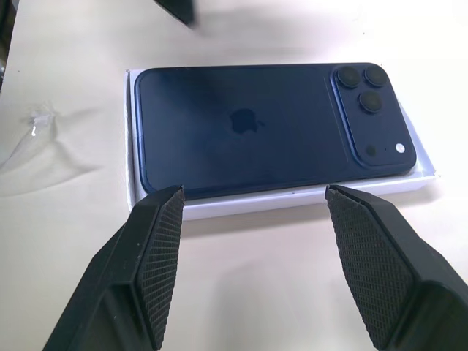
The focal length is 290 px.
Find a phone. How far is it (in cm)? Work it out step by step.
Location: (248, 128)
Edge pixels: (137, 135), (404, 123)
Size in the image = sqrt((404 - 137)**2 + (135 - 123)**2) = 267 px
Physical size ~ 15.2 cm
Distance from the camera = focal length * physical size / size in the image = 290 * 15.2 / 267 = 16.5 cm
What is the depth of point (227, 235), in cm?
14.7
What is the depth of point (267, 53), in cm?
21.4
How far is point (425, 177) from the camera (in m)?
0.167
